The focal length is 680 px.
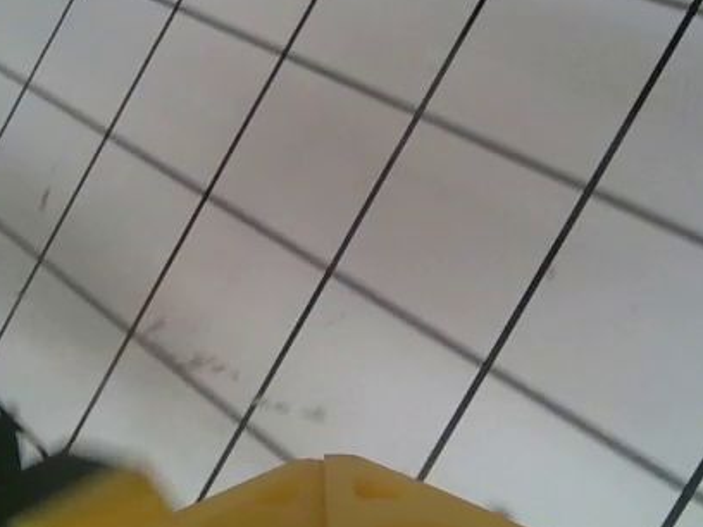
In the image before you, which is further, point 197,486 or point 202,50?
point 202,50

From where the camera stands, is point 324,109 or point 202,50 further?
point 202,50

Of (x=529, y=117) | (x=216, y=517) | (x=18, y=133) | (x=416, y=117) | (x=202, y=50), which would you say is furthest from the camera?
(x=18, y=133)

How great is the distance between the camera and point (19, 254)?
1.558 feet

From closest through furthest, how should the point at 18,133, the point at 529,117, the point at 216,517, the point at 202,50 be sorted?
the point at 216,517
the point at 529,117
the point at 202,50
the point at 18,133

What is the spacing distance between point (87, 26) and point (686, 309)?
1.423 ft

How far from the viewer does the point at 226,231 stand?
0.412 m

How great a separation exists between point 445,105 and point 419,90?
18 mm

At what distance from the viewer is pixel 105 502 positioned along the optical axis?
118mm

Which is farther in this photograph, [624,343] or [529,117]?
[529,117]

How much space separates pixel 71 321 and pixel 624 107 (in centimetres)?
35.8

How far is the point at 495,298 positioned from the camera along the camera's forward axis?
346 millimetres

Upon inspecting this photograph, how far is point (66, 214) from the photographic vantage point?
18.27 inches

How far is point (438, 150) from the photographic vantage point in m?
0.370

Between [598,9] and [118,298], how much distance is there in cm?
32.8

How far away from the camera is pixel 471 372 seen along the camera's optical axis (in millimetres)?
345

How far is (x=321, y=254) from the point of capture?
0.386 m

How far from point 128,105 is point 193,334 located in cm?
17.1

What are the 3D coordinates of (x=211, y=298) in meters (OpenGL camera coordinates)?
(-0.085, -0.021, -0.409)

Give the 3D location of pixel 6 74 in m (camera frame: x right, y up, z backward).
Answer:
(-0.272, 0.148, -0.512)

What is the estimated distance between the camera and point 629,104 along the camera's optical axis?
1.108ft

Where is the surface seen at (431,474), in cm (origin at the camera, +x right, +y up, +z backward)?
(3.9, -10.5, -34.4)

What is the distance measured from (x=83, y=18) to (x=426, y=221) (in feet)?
1.030
